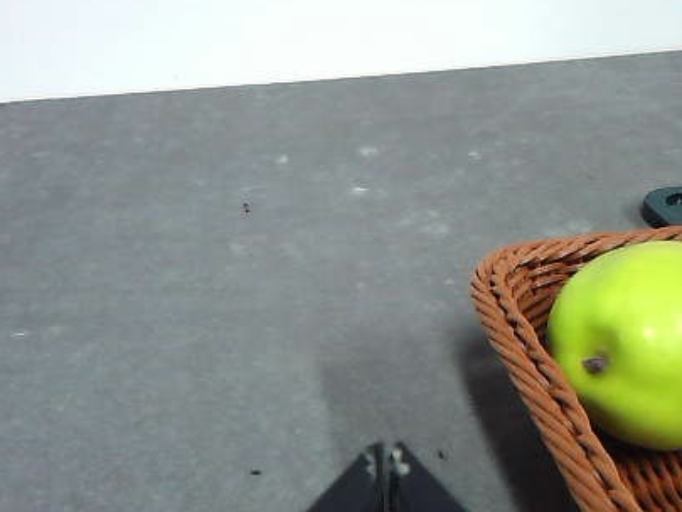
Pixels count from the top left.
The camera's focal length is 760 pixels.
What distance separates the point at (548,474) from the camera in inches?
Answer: 11.3
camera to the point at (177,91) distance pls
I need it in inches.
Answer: 29.6
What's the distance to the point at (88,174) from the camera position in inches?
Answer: 22.8
